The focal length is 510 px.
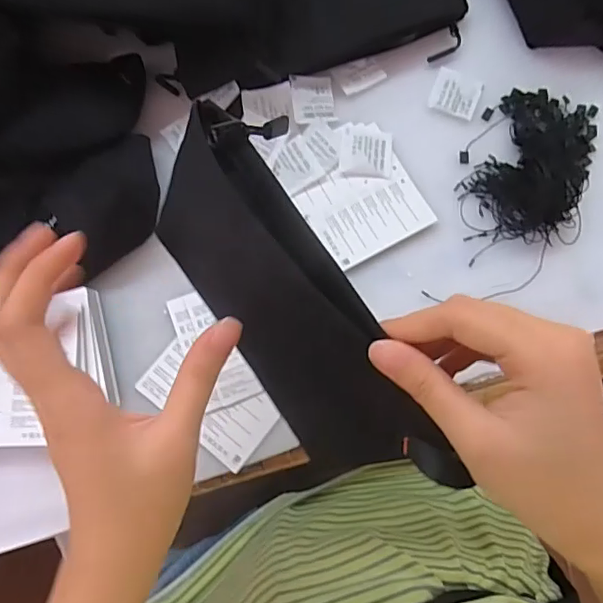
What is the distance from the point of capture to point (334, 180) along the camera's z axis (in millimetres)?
415

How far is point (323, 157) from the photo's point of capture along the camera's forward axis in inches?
16.24

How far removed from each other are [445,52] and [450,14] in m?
0.031

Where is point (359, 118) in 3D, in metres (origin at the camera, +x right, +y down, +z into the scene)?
(0.048, -0.152, 0.424)

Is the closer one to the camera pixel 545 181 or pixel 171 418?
pixel 171 418

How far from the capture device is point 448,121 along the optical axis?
1.391 ft

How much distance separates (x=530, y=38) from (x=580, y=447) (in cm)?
37.7

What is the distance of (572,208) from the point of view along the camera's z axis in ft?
1.294

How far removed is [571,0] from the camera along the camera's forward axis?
15.68 inches

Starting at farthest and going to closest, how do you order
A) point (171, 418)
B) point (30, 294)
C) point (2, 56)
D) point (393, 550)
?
1. point (2, 56)
2. point (393, 550)
3. point (171, 418)
4. point (30, 294)

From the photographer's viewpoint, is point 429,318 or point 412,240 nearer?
point 429,318

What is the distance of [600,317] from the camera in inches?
15.85

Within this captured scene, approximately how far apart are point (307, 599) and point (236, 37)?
38.2 cm

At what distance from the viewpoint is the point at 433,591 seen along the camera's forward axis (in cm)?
30.6

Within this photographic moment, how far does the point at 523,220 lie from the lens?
0.402 meters

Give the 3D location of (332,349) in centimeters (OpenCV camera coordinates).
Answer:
(1.4, 2.2, 23.2)

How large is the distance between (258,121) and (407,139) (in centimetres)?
12.3

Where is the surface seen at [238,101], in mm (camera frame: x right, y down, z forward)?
(-51, -160, 410)

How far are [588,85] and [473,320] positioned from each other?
1.113 ft

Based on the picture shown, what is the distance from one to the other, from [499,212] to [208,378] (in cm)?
28.9

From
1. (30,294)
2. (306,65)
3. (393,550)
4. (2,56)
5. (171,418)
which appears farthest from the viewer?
(306,65)

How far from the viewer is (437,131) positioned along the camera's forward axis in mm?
422

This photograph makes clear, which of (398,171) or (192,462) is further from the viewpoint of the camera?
(398,171)
